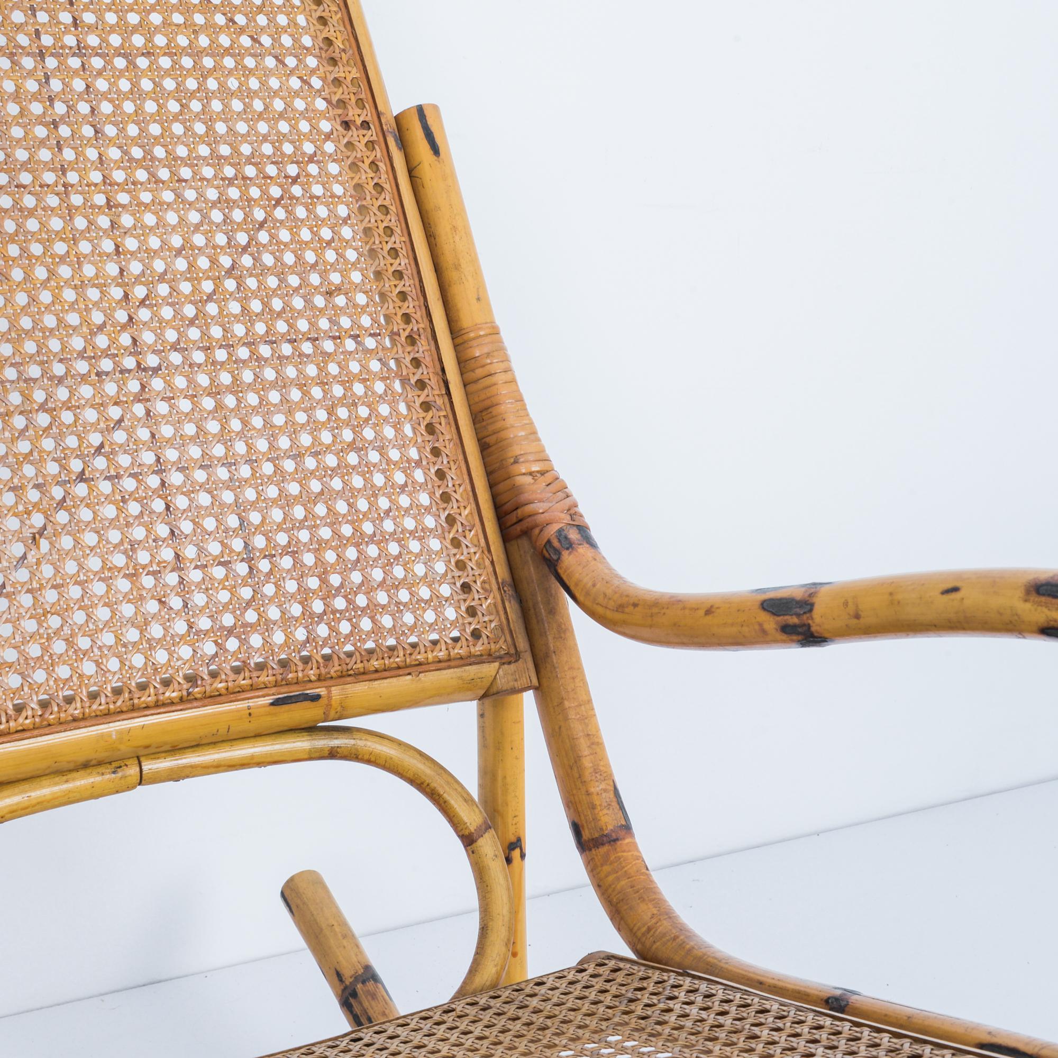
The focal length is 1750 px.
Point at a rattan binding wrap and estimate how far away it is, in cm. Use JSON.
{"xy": [511, 442], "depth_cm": 97.9}
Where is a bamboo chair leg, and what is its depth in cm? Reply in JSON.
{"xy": [504, 802], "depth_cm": 97.1}
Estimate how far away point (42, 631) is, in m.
0.872
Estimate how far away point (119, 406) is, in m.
0.917
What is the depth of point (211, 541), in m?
0.915
